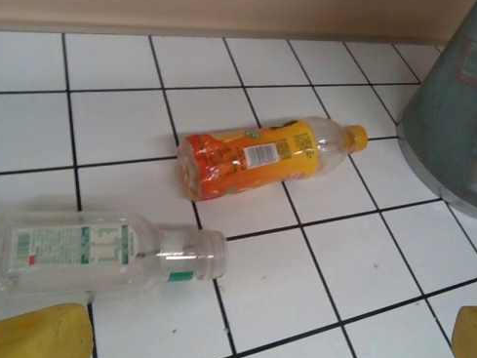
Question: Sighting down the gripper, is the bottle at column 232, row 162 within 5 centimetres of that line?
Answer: no

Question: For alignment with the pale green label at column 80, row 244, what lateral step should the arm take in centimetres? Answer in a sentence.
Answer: The sideways correction needed to align the end effector with the pale green label at column 80, row 244 is 12.6 centimetres left.

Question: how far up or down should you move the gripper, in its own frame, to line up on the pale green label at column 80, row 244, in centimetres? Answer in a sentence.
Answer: The up/down offset of the pale green label at column 80, row 244 from the tool axis, in the gripper's own frame, is 7.8 centimetres down.

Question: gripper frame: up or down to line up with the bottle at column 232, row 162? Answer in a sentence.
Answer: To aim directly at the bottle at column 232, row 162, the end effector must shift, in its own frame, down.

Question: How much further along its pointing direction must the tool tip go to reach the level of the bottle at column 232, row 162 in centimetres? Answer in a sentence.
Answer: The along-axis distance from the fingertips to the bottle at column 232, row 162 works out to 24.5 centimetres.

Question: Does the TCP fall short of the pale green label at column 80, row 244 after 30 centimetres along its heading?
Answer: no

